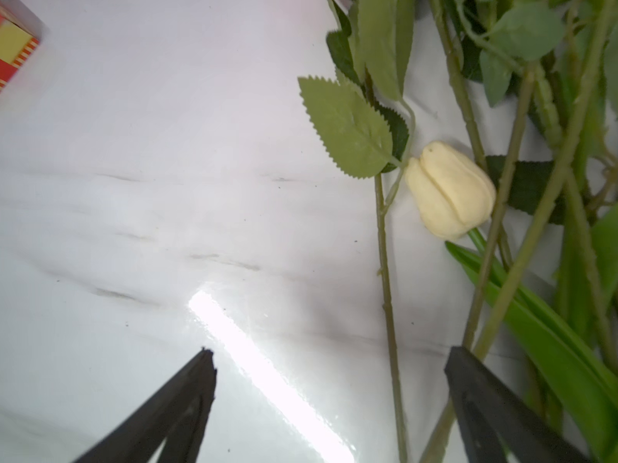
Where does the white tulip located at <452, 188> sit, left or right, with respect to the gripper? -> From what I can see, right.
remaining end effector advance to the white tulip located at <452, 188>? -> Roughly 43 mm ahead of the tips.
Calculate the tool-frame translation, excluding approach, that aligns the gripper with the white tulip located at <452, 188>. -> Shift 52 mm to the right and 50 mm up.
